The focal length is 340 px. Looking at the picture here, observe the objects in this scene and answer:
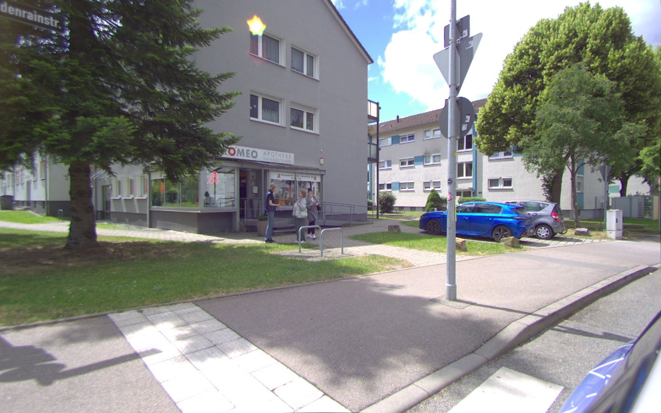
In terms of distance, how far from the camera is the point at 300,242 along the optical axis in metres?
9.16

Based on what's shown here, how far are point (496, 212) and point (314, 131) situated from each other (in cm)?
952

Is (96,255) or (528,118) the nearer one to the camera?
(96,255)

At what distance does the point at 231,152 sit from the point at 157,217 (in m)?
5.09

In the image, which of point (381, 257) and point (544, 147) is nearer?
point (381, 257)

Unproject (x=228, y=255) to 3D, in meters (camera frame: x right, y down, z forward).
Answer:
(-2.27, 1.18, 7.94)

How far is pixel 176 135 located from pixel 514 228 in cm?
1127

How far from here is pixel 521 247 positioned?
1068 cm

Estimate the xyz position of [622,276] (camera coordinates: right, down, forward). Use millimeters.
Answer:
(5834, 1401, 6723)

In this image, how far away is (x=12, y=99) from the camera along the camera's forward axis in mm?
5313

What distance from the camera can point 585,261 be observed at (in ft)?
28.0

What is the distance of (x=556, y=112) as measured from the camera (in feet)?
56.3

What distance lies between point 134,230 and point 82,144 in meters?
9.51

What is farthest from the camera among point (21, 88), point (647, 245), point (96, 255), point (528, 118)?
point (528, 118)

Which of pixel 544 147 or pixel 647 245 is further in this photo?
pixel 544 147

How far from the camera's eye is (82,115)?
18.8 ft

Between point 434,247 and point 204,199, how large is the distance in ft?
28.1

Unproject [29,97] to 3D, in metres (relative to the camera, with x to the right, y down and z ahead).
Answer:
(-4.88, -1.67, 5.63)

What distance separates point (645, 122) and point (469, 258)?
17.1 m

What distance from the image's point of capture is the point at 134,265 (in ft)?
21.6

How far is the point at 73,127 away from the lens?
6152 millimetres

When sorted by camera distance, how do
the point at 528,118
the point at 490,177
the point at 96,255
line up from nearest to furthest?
the point at 96,255 < the point at 528,118 < the point at 490,177

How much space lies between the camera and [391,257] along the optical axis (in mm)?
8246
